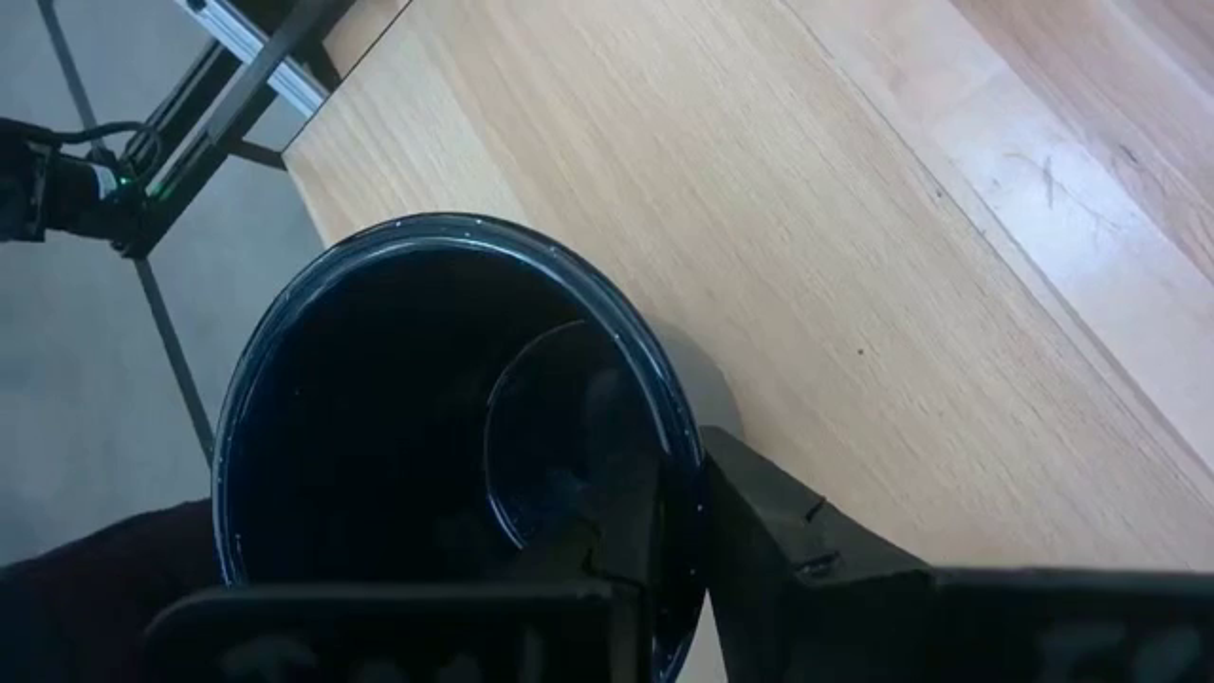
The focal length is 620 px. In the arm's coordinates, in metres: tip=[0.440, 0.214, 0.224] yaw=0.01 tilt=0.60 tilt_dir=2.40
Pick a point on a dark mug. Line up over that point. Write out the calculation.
Dark mug: at (446, 446)
Going straight down, the gripper lands at: (769, 415)
Error right in the image ≈ -0.069 m
Error up in the image ≈ -0.005 m
Image right, in the arm's axes = (cos(yaw), sin(yaw)) = (cos(0.01), sin(0.01)) = (1.000, 0.010)
Image up, in the arm's axes = (-sin(yaw), cos(yaw)) = (-0.010, 1.000)
Move = error right * image right + error up * image up = -0.069 * (1.000, 0.010) + (-0.005) * (-0.010, 1.000) = (-0.069, -0.006) m
New position = tip + move = (0.440, 0.214) + (-0.069, -0.006) = (0.371, 0.208) m
Distance to move = sqrt((-0.069)^2 + (-0.006)^2) = 0.069 m
Lined up already (within 0.02 m)? 0.069 >= 0.02, so no
